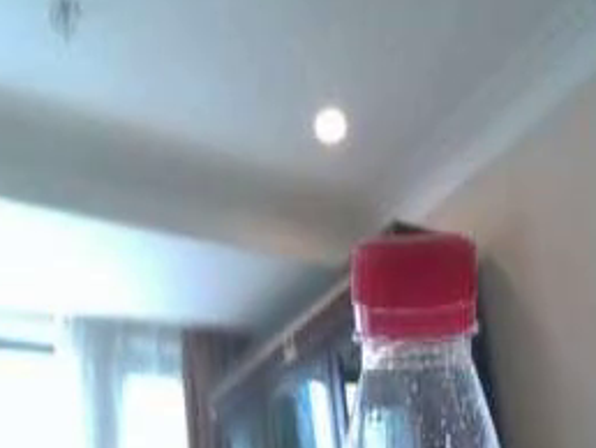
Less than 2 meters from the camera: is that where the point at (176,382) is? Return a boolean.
false

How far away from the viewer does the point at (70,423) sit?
3.67 meters

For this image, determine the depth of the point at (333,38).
2.77 meters

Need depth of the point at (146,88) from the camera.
2.88 meters

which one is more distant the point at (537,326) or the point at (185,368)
the point at (185,368)

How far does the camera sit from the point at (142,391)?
3.80 meters

